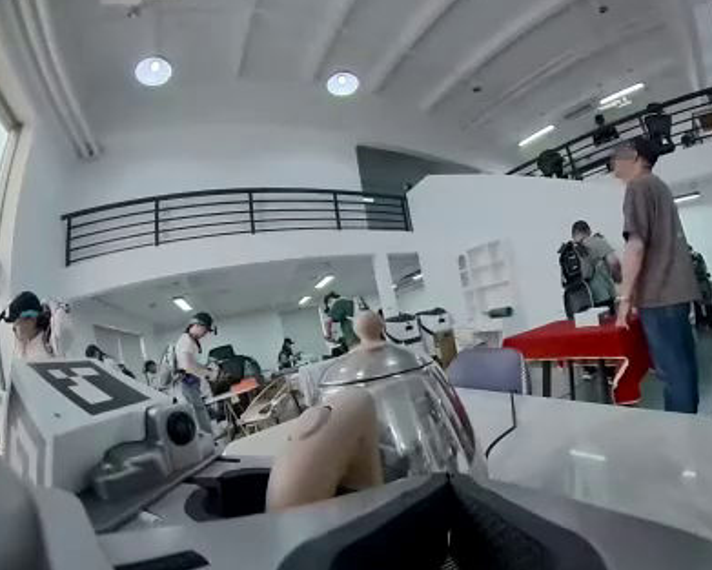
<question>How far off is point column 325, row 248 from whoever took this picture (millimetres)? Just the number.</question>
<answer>4697</answer>
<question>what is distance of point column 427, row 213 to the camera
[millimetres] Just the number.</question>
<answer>4952</answer>
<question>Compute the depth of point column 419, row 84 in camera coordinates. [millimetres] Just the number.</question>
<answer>5373</answer>
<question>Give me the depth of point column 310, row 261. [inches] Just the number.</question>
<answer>185.2</answer>
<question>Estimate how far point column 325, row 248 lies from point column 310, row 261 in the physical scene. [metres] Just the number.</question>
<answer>0.311</answer>
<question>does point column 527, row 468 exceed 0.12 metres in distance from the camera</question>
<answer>Yes.</answer>
